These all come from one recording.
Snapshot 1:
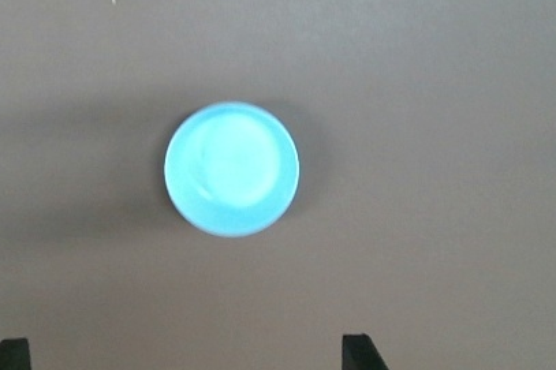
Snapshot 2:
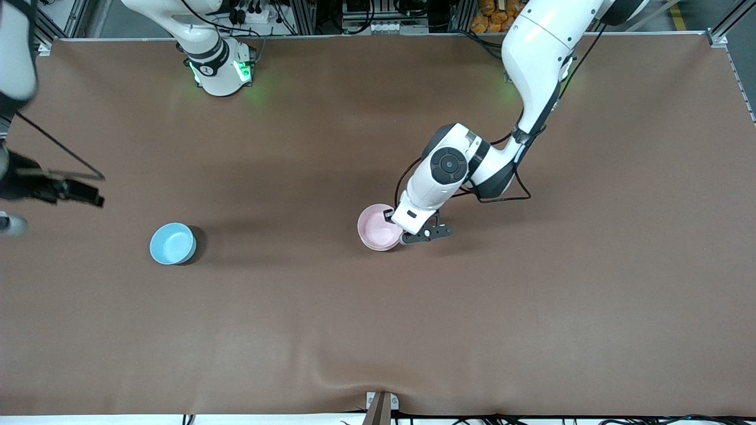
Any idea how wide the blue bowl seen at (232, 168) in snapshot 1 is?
about 12.4 cm
